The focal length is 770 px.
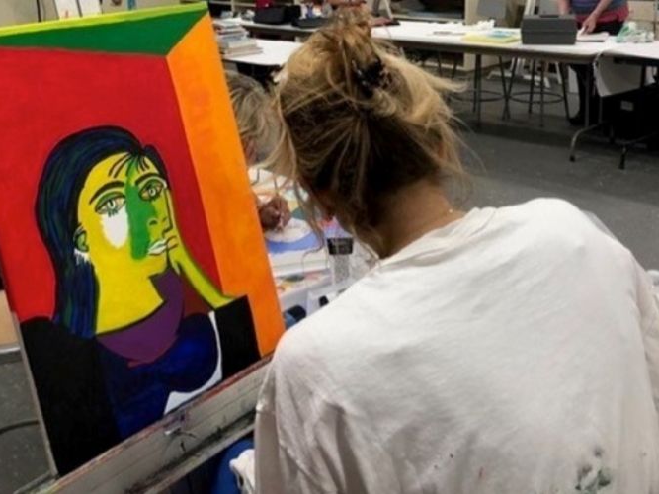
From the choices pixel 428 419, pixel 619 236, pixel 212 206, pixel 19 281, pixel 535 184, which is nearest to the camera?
pixel 428 419

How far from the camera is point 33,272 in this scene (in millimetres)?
951

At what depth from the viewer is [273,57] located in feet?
13.7

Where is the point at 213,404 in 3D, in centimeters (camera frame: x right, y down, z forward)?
(-16, 22, 110)

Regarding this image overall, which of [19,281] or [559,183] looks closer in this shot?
[19,281]

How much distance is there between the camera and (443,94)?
3.24 ft

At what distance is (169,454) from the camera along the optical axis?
1.05m

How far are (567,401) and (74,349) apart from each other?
1.97 ft

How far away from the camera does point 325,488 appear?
0.76m

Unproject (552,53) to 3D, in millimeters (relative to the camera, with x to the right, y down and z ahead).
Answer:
(1225, -1060, 4201)

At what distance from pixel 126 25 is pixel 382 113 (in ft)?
1.32

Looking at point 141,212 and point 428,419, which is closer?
point 428,419

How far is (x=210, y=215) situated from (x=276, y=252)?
57 centimetres

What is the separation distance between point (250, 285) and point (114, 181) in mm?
273

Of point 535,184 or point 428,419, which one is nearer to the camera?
point 428,419

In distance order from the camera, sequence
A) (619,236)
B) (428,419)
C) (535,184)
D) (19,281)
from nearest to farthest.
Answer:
(428,419) < (19,281) < (619,236) < (535,184)

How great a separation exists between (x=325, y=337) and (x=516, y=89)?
591 cm

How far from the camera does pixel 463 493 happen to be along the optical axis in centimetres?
75

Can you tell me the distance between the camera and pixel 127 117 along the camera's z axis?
105cm

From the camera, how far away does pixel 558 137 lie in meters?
4.96

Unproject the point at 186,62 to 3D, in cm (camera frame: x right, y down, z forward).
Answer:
(-21, -27, 112)

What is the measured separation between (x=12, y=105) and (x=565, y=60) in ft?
12.6

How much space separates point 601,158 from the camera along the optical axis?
4.48 meters
